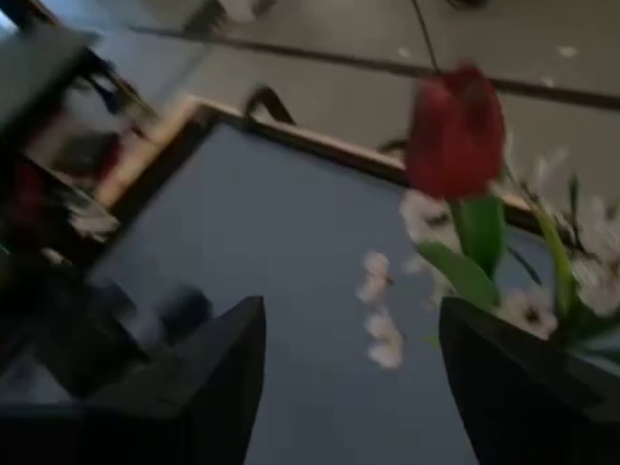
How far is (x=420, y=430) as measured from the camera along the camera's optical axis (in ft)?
1.471

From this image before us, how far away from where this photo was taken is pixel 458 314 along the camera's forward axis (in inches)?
3.66

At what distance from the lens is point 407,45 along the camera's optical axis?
214.7 cm

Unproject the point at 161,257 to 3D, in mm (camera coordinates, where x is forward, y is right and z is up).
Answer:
(755, -253, -43)

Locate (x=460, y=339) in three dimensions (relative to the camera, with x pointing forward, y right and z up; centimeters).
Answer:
(9.2, 3.2, -2.2)

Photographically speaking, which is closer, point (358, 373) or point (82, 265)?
point (358, 373)

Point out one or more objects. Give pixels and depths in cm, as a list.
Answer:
- dark red bud (457, 128): 14.1 cm

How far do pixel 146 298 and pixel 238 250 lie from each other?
175 millimetres

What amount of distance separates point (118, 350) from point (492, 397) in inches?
12.66

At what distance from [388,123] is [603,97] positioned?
78.7 centimetres

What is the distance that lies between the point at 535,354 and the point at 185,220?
2.478 ft

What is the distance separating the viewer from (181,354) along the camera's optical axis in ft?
0.243

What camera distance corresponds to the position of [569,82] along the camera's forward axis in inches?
64.36

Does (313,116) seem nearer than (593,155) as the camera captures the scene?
No

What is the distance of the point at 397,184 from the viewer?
0.635m

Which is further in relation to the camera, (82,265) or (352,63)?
(352,63)

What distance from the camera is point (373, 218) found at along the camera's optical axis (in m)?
0.622

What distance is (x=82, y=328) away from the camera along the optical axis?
1.092ft
